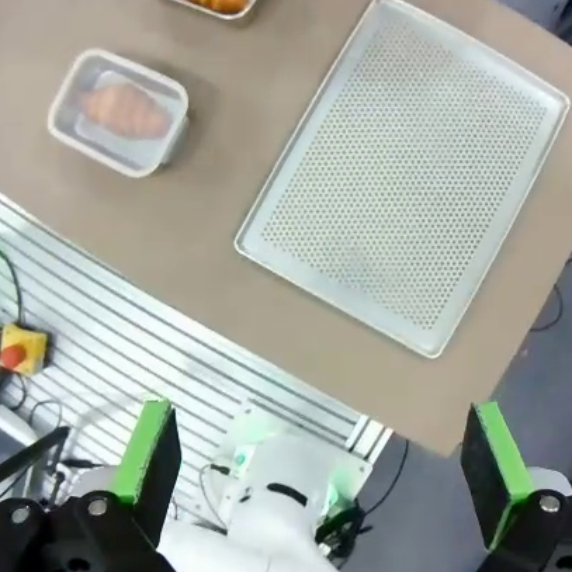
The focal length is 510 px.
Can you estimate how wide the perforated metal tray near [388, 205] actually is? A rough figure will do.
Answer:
Approximately 0.31 m
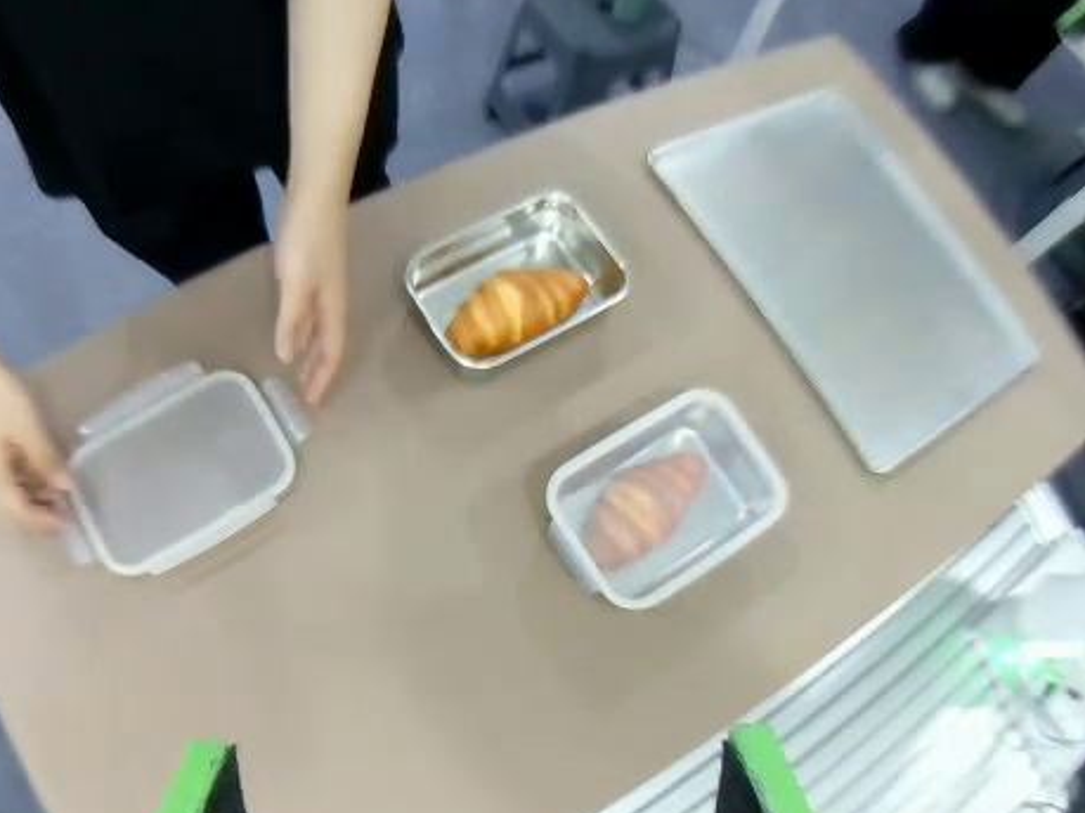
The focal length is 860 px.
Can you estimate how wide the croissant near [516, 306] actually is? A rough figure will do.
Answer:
Approximately 0.06 m
